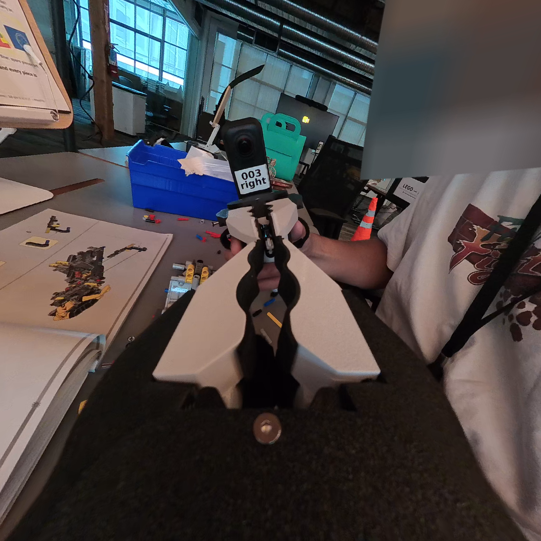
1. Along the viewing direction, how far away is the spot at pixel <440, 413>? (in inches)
2 inches
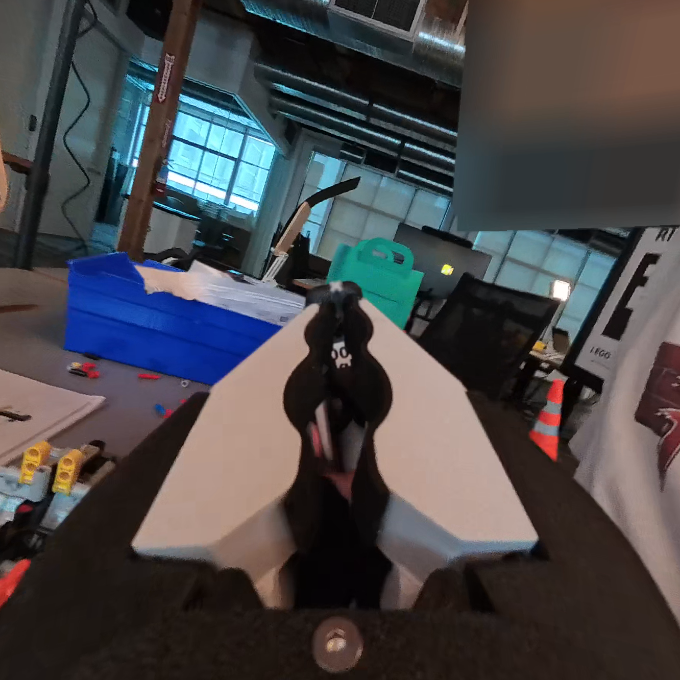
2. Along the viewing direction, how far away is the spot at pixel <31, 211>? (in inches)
29 inches
